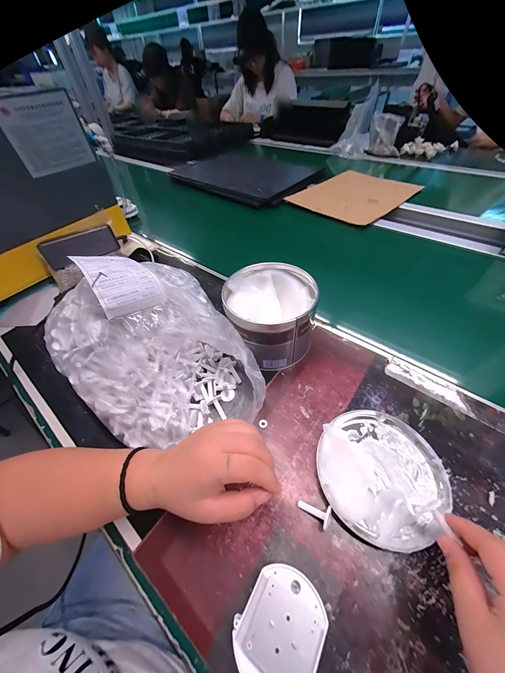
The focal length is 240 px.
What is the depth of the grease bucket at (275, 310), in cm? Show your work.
Edges: (269, 262), (269, 371)
Actual size across the view ≈ 16.3 cm
Size in pixels = 371 − 262 = 109 px
Depth = focal length × actual size / size in pixels = 240 × 16.3 / 109 = 35.9 cm
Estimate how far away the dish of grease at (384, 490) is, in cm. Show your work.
Edges: (384, 413), (384, 549)
Actual size across the view ≈ 14.6 cm
Size in pixels = 549 − 413 = 136 px
Depth = focal length × actual size / size in pixels = 240 × 14.6 / 136 = 25.8 cm
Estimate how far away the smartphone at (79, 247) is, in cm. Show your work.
Edges: (43, 258), (114, 235)
Actual size across the view ≈ 14.9 cm
Size in pixels = √((114 − 43)² + (258 − 235)²) = 75 px
Depth = focal length × actual size / size in pixels = 240 × 14.9 / 75 = 47.7 cm
